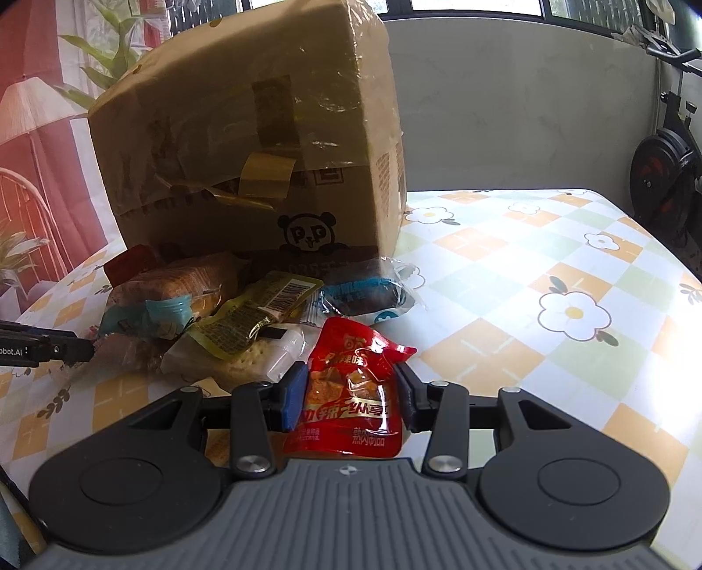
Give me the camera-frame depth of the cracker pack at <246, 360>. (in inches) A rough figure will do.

7in.

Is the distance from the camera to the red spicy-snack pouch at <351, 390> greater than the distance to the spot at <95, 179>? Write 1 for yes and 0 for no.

0

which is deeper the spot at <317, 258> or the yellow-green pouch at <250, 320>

The spot at <317, 258>.

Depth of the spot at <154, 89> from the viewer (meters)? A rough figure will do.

0.19m.

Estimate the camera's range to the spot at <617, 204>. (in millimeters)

1262mm.

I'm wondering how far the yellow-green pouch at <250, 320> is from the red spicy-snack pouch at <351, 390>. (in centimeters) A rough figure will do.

10cm.

